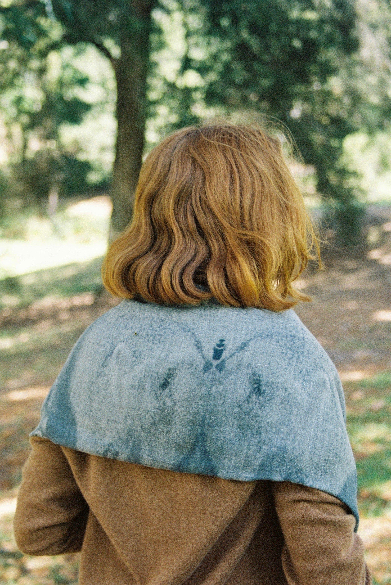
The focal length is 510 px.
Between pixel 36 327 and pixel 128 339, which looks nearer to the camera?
pixel 128 339

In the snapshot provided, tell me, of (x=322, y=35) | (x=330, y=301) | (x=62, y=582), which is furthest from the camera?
(x=330, y=301)

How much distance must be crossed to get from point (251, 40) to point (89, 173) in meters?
17.9

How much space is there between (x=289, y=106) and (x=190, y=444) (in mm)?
7873

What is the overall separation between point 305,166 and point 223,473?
9.30 metres

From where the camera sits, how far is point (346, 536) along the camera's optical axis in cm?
105

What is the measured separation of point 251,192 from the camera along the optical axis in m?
1.17

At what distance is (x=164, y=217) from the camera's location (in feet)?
3.92

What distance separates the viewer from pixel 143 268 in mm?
1190

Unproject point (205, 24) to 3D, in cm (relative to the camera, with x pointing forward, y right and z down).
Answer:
(670, 13, -349)

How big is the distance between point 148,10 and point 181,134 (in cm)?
631

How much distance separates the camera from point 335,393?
3.58 ft

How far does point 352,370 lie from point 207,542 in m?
5.11

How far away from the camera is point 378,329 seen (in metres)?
7.30

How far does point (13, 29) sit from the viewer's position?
407 cm

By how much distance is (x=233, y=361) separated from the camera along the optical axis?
106 centimetres

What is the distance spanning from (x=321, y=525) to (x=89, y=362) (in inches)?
24.1

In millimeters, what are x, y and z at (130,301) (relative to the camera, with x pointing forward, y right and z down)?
(1255, -160, 22)

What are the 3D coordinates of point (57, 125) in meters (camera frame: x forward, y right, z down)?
(8.38, -2.25, -2.72)

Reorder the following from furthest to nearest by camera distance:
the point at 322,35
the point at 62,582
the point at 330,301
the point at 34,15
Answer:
the point at 330,301 → the point at 322,35 → the point at 34,15 → the point at 62,582

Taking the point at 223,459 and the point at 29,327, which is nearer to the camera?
the point at 223,459

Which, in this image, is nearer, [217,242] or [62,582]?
[217,242]

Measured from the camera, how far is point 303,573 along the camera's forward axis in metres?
1.08
